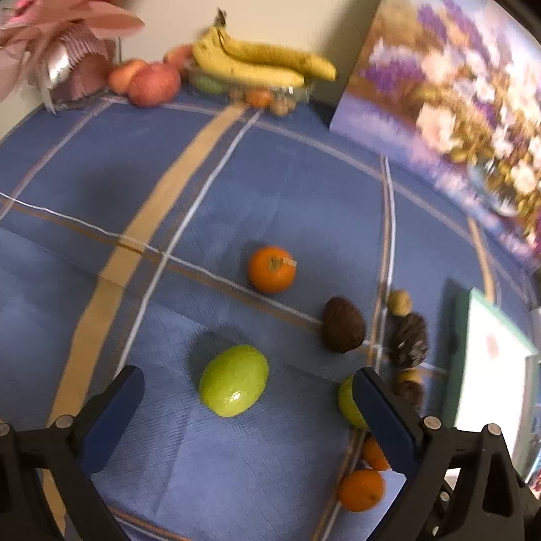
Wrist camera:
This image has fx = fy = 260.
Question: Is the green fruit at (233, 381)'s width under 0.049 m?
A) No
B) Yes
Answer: B)

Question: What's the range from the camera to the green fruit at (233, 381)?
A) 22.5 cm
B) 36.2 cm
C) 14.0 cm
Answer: C)

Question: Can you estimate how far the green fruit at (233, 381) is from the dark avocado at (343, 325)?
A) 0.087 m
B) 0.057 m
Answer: A)

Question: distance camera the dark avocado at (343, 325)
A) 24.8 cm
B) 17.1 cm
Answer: B)

